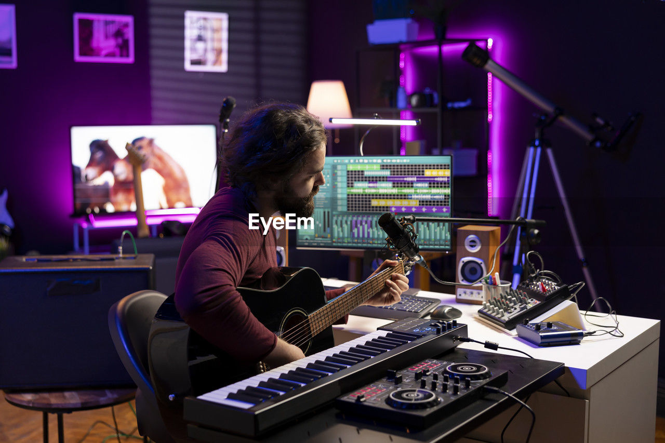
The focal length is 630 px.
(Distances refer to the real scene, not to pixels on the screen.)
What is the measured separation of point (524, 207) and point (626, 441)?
241cm

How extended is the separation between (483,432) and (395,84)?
3369 mm

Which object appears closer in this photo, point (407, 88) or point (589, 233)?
point (589, 233)

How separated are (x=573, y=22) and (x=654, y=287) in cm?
175

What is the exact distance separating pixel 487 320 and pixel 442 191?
662mm

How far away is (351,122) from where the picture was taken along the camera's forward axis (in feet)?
7.85

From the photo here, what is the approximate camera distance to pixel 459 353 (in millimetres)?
1541

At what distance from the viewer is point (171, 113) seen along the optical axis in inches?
201

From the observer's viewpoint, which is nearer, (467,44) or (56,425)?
(56,425)

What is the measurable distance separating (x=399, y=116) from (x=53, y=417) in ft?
10.2

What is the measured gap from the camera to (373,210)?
98.3 inches

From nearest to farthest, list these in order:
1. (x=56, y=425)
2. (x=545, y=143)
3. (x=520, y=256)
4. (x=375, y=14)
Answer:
(x=520, y=256)
(x=56, y=425)
(x=545, y=143)
(x=375, y=14)

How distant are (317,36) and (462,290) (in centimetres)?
370

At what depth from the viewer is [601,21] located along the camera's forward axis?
387cm

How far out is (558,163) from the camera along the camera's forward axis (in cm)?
419

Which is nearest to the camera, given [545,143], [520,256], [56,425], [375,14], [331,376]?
[331,376]

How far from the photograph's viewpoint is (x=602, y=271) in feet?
12.8

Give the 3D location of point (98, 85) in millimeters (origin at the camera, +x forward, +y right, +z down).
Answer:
(4875, -1820, -1058)

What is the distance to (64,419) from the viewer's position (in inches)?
118

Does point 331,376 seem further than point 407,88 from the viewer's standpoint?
No

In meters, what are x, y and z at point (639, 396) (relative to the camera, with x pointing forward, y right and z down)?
(1.90, 0.93, 0.53)

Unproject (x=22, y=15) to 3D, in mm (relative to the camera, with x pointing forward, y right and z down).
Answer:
(4609, -2278, -1516)

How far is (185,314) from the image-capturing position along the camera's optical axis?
1.39m
